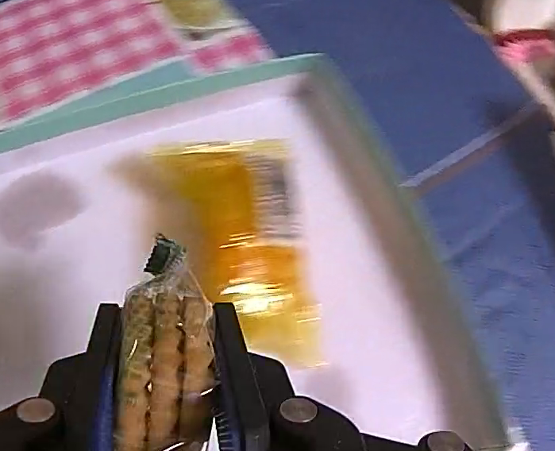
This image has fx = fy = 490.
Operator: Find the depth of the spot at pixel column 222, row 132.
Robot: Its depth is about 273 millimetres.
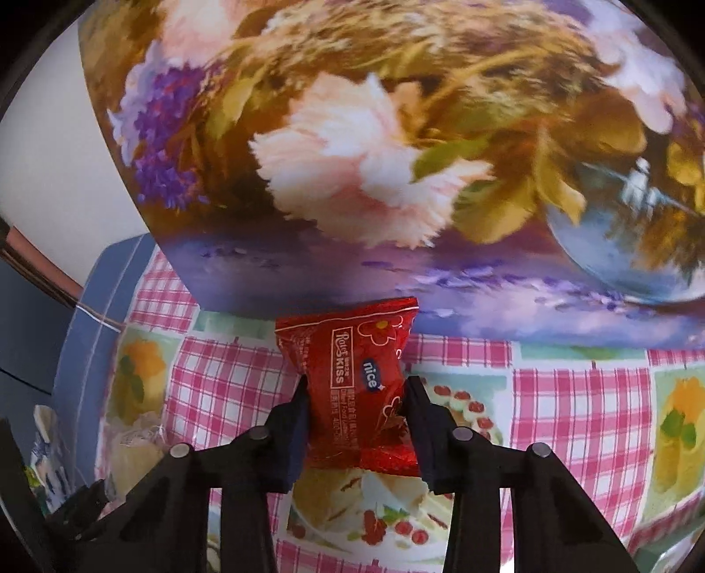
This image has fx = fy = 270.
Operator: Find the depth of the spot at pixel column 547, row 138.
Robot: Its depth is about 59 millimetres.
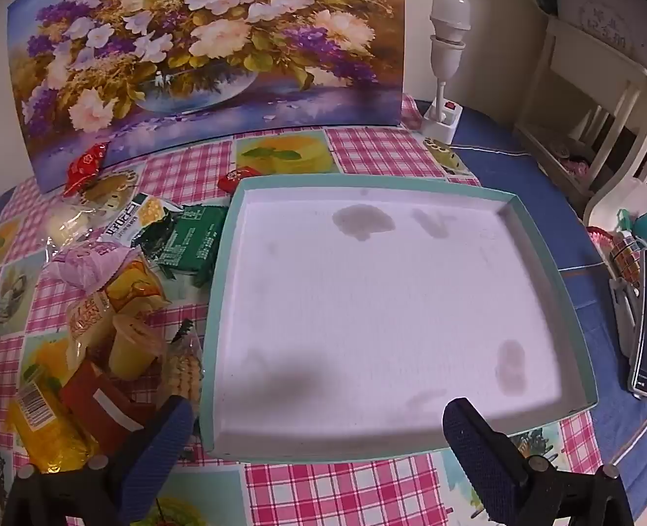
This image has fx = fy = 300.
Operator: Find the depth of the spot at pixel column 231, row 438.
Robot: Its depth is about 162 millimetres.
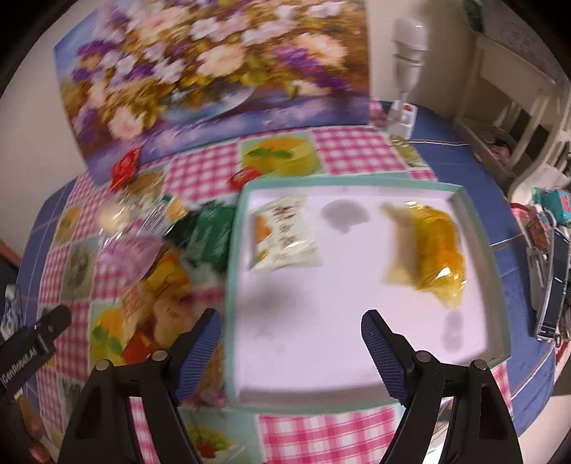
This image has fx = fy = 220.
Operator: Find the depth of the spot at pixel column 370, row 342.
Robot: Its depth is about 96 millimetres.
